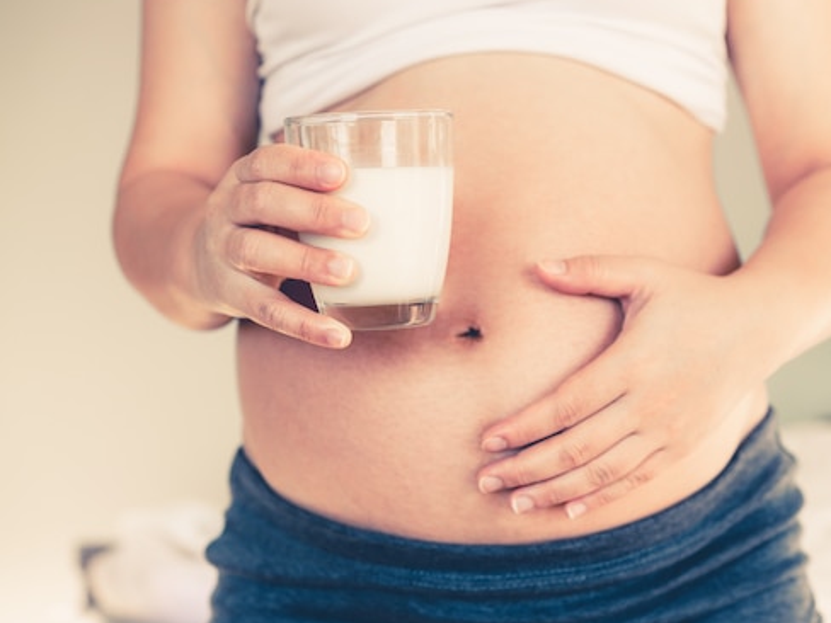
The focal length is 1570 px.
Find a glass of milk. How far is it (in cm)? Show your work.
Location: (392, 208)
Opposite edges: (382, 113), (394, 327)
Apparent span = sqrt((394 - 382)^2 + (327 - 113)^2) = 214 px
Real span ≈ 9.4 cm
Depth = focal length * real span / apparent span = 1570 * 9.4 / 214 = 69.0 cm
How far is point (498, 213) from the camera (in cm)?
80.3
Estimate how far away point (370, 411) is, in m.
0.785
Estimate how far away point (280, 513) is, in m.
0.802
